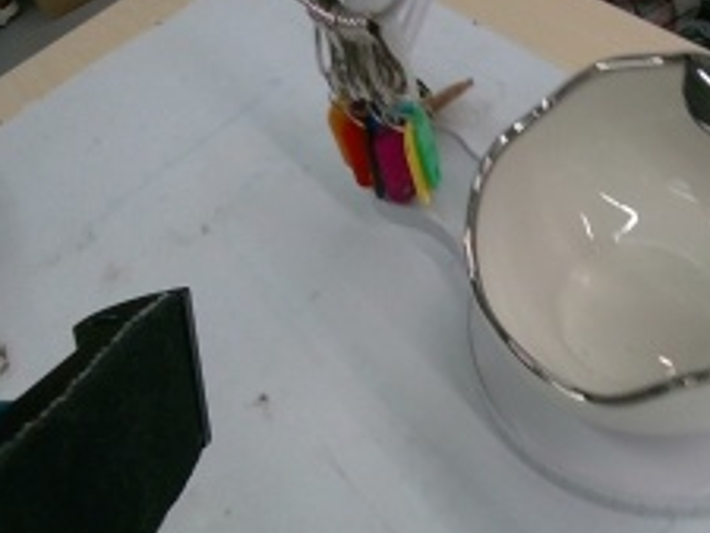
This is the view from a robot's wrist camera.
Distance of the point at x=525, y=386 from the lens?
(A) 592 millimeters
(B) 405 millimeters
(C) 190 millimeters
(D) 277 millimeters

D

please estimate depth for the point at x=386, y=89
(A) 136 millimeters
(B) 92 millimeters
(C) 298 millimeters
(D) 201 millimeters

C

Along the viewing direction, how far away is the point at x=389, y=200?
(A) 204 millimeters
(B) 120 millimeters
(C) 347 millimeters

C

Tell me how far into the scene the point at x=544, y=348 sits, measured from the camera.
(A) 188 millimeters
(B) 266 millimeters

B

